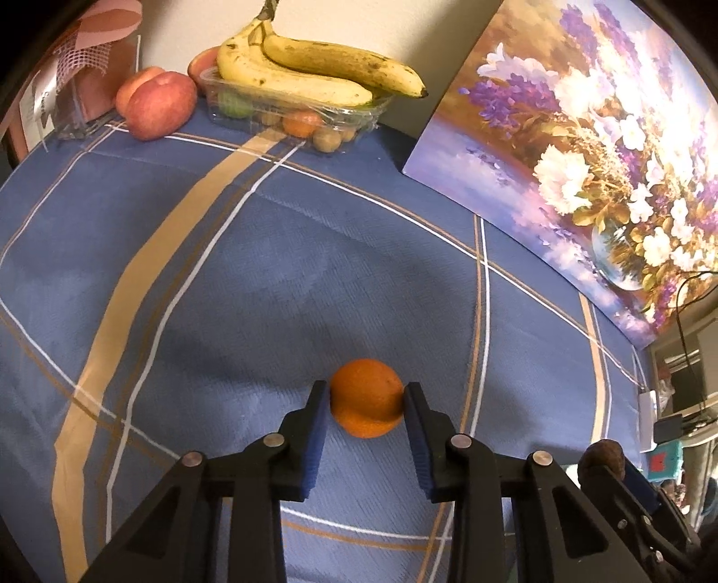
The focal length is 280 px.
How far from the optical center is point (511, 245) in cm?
26.6

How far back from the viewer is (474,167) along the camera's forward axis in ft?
0.740

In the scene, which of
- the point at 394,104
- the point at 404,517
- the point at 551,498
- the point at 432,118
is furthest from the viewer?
the point at 394,104

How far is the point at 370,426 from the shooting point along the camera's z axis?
0.376ft

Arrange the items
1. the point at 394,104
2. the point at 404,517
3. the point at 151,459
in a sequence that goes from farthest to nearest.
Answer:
the point at 394,104, the point at 404,517, the point at 151,459

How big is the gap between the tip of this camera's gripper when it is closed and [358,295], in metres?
0.063

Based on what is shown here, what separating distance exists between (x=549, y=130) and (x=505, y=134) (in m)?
0.048

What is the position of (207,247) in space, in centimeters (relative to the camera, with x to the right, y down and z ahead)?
(-9.7, -4.2, 14.9)

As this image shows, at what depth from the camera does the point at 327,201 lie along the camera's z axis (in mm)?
196

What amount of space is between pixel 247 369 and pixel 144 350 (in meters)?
0.062

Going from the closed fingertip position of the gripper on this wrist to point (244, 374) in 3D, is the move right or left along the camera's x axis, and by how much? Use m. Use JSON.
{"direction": "left", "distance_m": 0.061}

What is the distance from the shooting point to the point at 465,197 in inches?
9.92

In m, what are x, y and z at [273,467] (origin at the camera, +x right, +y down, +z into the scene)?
(-0.026, 0.044, 0.068)

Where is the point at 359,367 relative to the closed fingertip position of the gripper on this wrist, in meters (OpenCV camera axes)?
(-0.001, -0.011, -0.009)

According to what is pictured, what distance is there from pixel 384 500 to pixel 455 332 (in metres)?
0.121

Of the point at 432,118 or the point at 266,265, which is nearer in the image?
the point at 266,265

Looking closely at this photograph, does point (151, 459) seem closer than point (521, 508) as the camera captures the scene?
No

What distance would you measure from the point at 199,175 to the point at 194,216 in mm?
48

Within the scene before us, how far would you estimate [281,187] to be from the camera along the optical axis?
18.7 cm

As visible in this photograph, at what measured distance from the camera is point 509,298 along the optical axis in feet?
0.732

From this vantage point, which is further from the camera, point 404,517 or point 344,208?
point 344,208

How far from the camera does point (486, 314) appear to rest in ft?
0.669

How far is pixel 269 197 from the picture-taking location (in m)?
0.179

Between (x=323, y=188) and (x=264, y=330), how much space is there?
4.93 inches

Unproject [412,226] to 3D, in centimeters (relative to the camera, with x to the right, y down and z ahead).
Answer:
(4.0, -7.2, 21.4)

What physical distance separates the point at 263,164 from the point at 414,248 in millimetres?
142

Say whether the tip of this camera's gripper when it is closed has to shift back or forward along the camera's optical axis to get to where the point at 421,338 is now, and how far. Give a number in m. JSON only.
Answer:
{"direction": "forward", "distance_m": 0.045}
